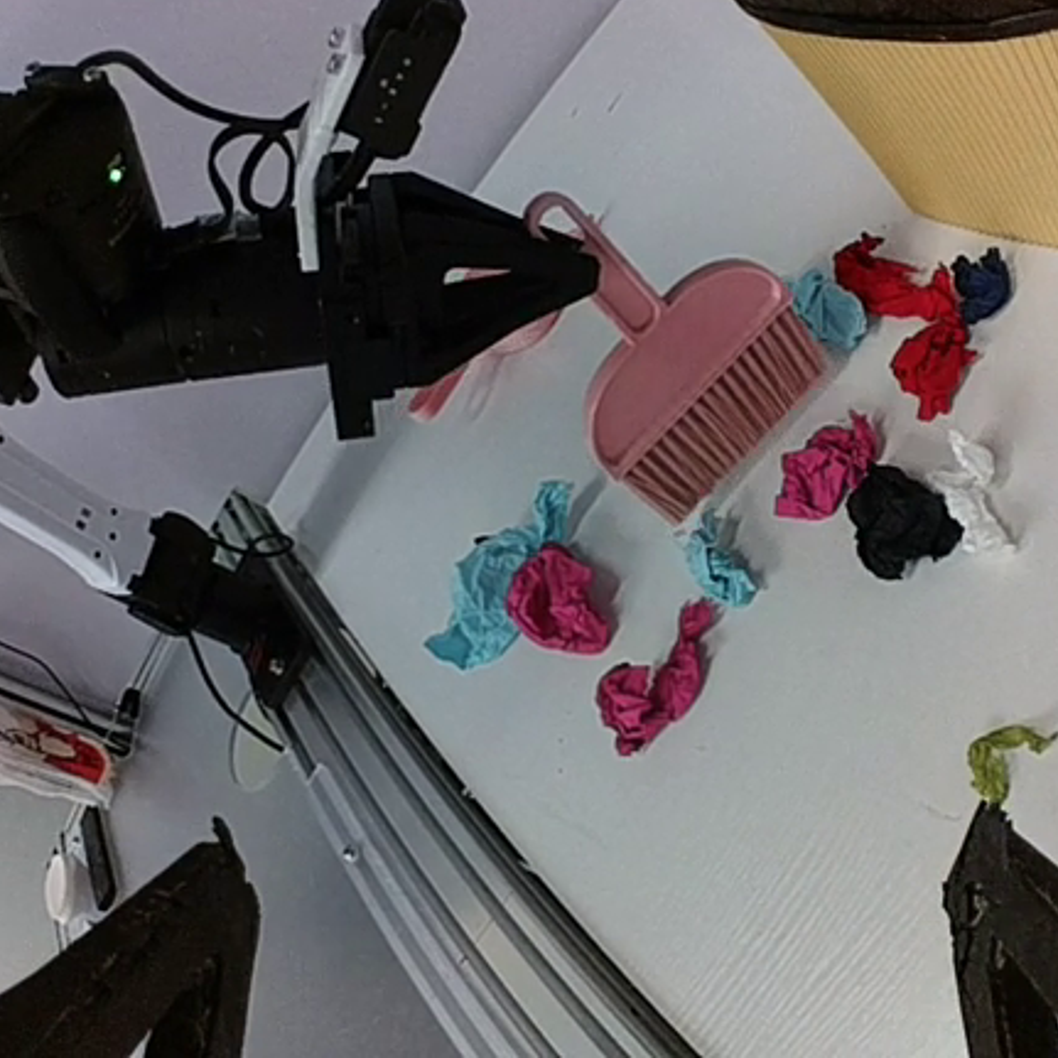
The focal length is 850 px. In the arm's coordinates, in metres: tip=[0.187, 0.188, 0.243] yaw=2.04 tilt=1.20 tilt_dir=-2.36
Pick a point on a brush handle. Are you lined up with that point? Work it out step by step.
Brush handle: pixel (624, 298)
Spot straight below the gripper: (1026, 921)
Offset right in the image ≈ -0.069 m
Offset up in the image ≈ 0.240 m
Image right, in the arm's axes = (cos(yaw), sin(yaw)) = (cos(2.04), sin(2.04)) = (-0.452, 0.892)
Image up, in the arm's axes = (-sin(yaw), cos(yaw)) = (-0.892, -0.452)
Move = offset right * image right + offset up * image up = -0.069 * (-0.452, 0.892) + 0.240 * (-0.892, -0.452) = (-0.183, -0.170) m
New position = tip + move = (0.187, 0.188) + (-0.183, -0.170) = (0.004, 0.018) m
Length of the move = sqrt((-0.183)^2 + (-0.170)^2) = 0.250 m
Lined up (within 0.02 m)? 0.250 >= 0.02, so no
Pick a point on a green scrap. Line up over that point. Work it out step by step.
Green scrap: pixel (990, 752)
Spot straight below the gripper: (1026, 921)
Offset right in the image ≈ -0.003 m
Offset up in the image ≈ 0.069 m
Image right, in the arm's axes = (cos(yaw), sin(yaw)) = (cos(2.04), sin(2.04)) = (-0.452, 0.892)
Image up, in the arm's axes = (-sin(yaw), cos(yaw)) = (-0.892, -0.452)
Move = offset right * image right + offset up * image up = -0.003 * (-0.452, 0.892) + 0.069 * (-0.892, -0.452) = (-0.060, -0.034) m
New position = tip + move = (0.187, 0.188) + (-0.060, -0.034) = (0.127, 0.154) m
Length of the move = sqrt((-0.060)^2 + (-0.034)^2) = 0.069 m
Already lined up (within 0.02 m)? 0.069 >= 0.02, so no
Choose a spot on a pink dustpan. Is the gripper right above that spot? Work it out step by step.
Pink dustpan: pixel (715, 359)
Spot straight below the gripper: (1026, 921)
Offset right in the image ≈ -0.058 m
Offset up in the image ≈ 0.239 m
Image right, in the arm's axes = (cos(yaw), sin(yaw)) = (cos(2.04), sin(2.04)) = (-0.452, 0.892)
Image up, in the arm's axes = (-sin(yaw), cos(yaw)) = (-0.892, -0.452)
Move = offset right * image right + offset up * image up = -0.058 * (-0.452, 0.892) + 0.239 * (-0.892, -0.452) = (-0.187, -0.160) m
New position = tip + move = (0.187, 0.188) + (-0.187, -0.160) = (0.000, 0.028) m
Length of the move = sqrt((-0.187)^2 + (-0.160)^2) = 0.246 m
Lined up (within 0.02 m)? 0.246 >= 0.02, so no
